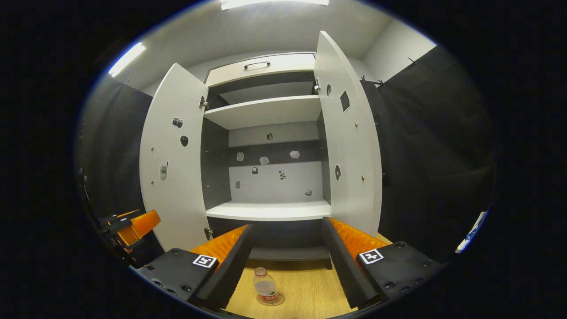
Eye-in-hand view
how far the white cabinet at pixel 268,208 from the point at 300,75
Use millimeters. Roughly is fine. Just the number.
669

What distance separates the point at 267,158 from the point at 248,174? Use millimeters. Roughly is fine. Just the number.
153

In this picture, how far from the camera is the white cabinet at pixel 268,208? Use millimeters. Roughly is fine. Just the number.
585

Estimate, in the real 3D scene, the distance from the point at 243,163 to the point at 266,165. Use millimeters. Roughly is fine. Just the number.
135

Report the point-to-point distance between the point at 381,98 and the point at 366,140. Use millimeters. Roughly is fine. Just the number.
1273

What's the depth of the point at 248,174 in this frame? Use millimeters. Roughly is fine. Just the number.
787

How much depth separates the point at 366,140 from the point at 381,98? Use millimeters. Roughly is fine. Just the number.
766

Which is nearer to the camera, would you say: the point at 267,158 or the point at 300,75?
point at 300,75

